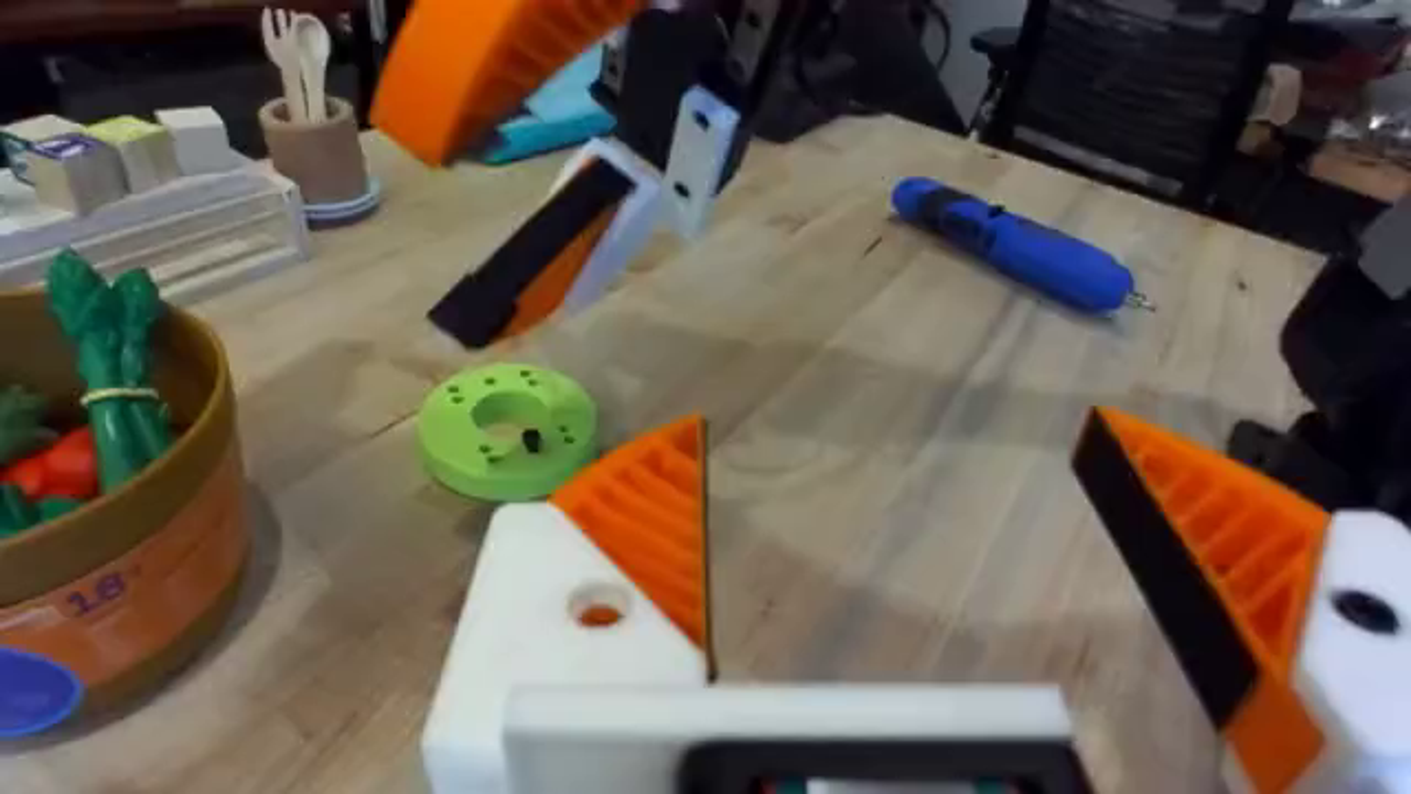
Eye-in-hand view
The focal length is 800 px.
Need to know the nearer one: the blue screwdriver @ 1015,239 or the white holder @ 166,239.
white holder
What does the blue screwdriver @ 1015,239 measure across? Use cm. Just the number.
4.5
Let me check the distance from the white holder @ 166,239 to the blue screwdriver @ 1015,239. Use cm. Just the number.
57.0
